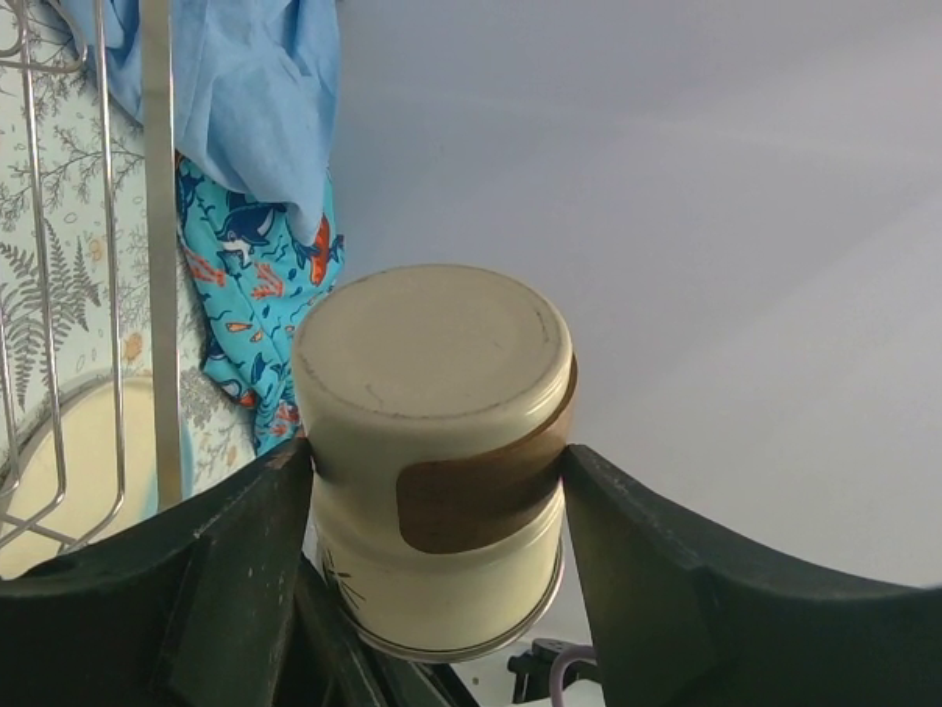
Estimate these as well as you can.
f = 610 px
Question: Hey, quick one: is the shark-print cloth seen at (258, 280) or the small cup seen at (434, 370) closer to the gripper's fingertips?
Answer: small cup

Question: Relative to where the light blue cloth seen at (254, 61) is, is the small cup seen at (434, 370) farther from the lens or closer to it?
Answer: closer

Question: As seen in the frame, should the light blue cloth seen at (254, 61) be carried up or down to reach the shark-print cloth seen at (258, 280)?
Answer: down

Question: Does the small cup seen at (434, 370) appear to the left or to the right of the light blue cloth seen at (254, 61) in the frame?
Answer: right

